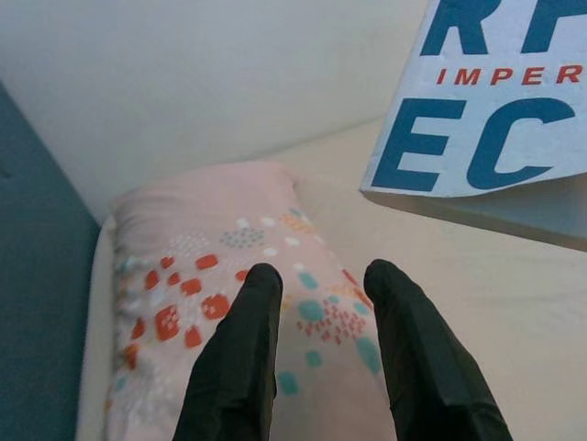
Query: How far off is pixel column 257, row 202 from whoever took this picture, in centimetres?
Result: Around 60.9 centimeters
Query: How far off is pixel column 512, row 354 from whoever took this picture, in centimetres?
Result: Around 46.8 centimeters
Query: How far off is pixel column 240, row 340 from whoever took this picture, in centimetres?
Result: Around 7.1 centimeters
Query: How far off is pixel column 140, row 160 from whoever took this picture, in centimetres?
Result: Around 92.7 centimeters
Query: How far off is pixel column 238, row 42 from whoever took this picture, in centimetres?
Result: Around 86.4 centimeters
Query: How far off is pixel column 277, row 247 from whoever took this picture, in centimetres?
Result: Around 50.7 centimeters
